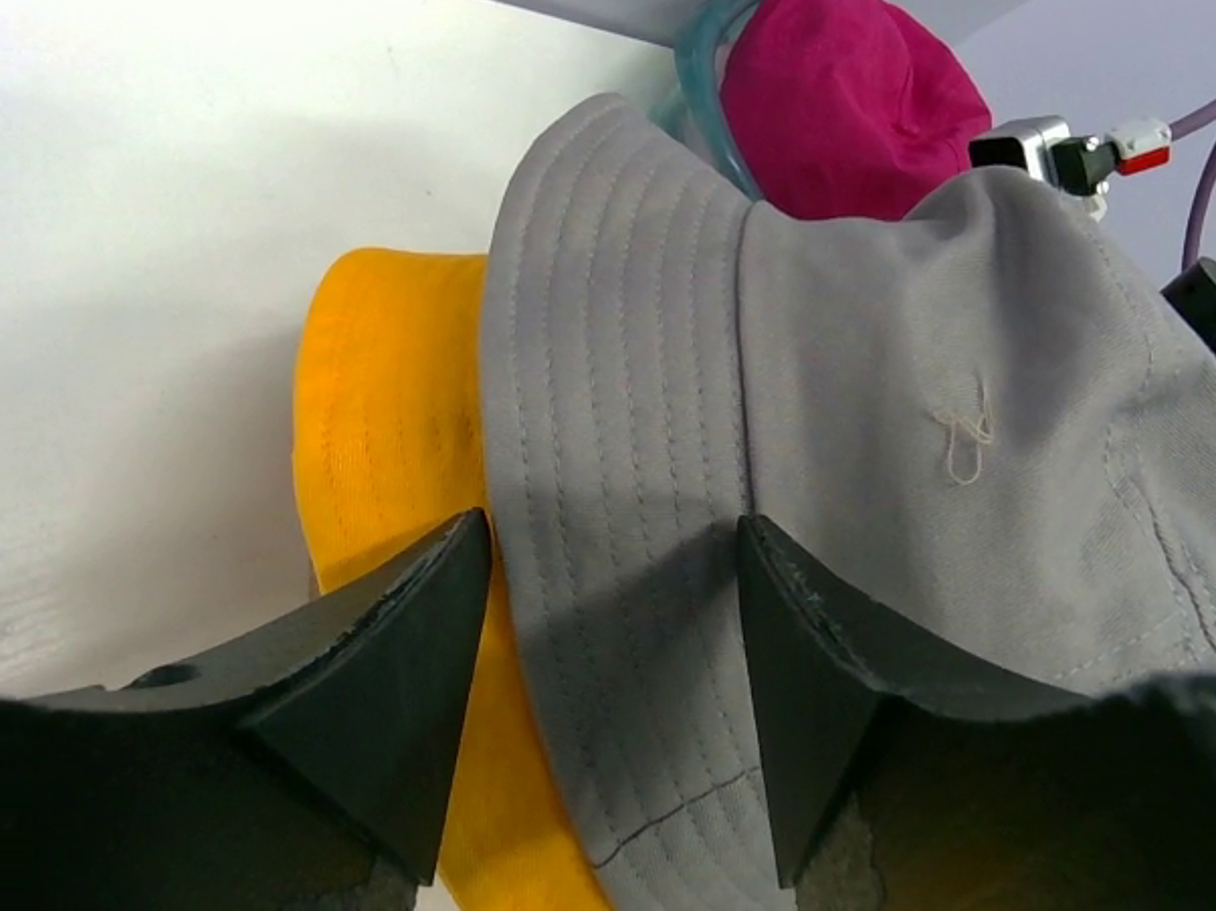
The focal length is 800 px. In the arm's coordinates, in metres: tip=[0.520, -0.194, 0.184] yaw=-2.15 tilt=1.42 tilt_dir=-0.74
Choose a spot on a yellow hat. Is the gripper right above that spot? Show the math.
Yellow hat: pixel (388, 461)
Where the gripper would land: (615, 526)
Gap right in the picture: about -0.036 m
Gap up in the picture: about 0.008 m
Picture right, in the arm's axes = (cos(yaw), sin(yaw)) = (cos(-2.15), sin(-2.15)) = (-0.547, -0.837)
Picture up, in the arm's axes = (-sin(yaw), cos(yaw)) = (0.837, -0.547)
Move = gap right * picture right + gap up * picture up = -0.036 * (-0.547, -0.837) + 0.008 * (0.837, -0.547) = (0.026, 0.026) m
Goal = tip + move = (0.520, -0.194) + (0.026, 0.026) = (0.546, -0.168) m
Distance to move = sqrt(0.026^2 + 0.026^2) = 0.037 m
Lined up (within 0.02 m)? 0.037 >= 0.02, so no
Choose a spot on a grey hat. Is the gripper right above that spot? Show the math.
Grey hat: pixel (954, 394)
Where the gripper would land: (615, 526)
Gap right in the picture: about 0.028 m
Gap up in the picture: about 0.019 m
Picture right, in the arm's axes = (cos(yaw), sin(yaw)) = (cos(-2.15), sin(-2.15)) = (-0.547, -0.837)
Picture up, in the arm's axes = (-sin(yaw), cos(yaw)) = (0.837, -0.547)
Move = gap right * picture right + gap up * picture up = 0.028 * (-0.547, -0.837) + 0.019 * (0.837, -0.547) = (0.001, -0.034) m
Goal = tip + move = (0.520, -0.194) + (0.001, -0.034) = (0.521, -0.228) m
Distance to move = sqrt(0.001^2 + (-0.034)^2) = 0.034 m
Lined up (within 0.02 m)? 0.034 >= 0.02, so no
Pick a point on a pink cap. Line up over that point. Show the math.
Pink cap: pixel (851, 108)
Where the gripper would land: (615, 526)
Gap right in the picture: about 0.185 m
Gap up in the picture: about 0.288 m
Picture right, in the arm's axes = (cos(yaw), sin(yaw)) = (cos(-2.15), sin(-2.15)) = (-0.547, -0.837)
Picture up, in the arm's axes = (-sin(yaw), cos(yaw)) = (0.837, -0.547)
Move = gap right * picture right + gap up * picture up = 0.185 * (-0.547, -0.837) + 0.288 * (0.837, -0.547) = (0.140, -0.312) m
Goal = tip + move = (0.520, -0.194) + (0.140, -0.312) = (0.660, -0.506) m
Distance to move = sqrt(0.140^2 + (-0.312)^2) = 0.342 m
Lined up before the move (within 0.02 m)? 0.342 >= 0.02, so no
